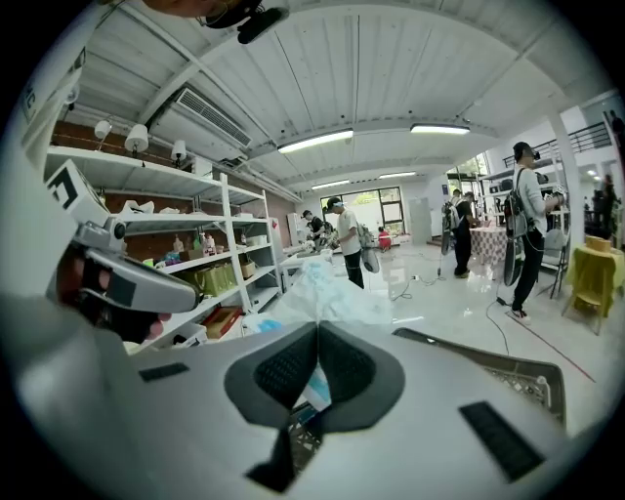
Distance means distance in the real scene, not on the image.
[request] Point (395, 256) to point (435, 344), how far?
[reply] Somewhere around 4.17 metres.
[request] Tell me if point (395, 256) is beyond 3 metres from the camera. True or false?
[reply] true
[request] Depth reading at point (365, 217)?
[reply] Roughly 4.93 metres.
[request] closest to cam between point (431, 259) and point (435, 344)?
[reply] Closer: point (435, 344)
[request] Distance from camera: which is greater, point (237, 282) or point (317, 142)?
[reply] Point (317, 142) is the more distant one.
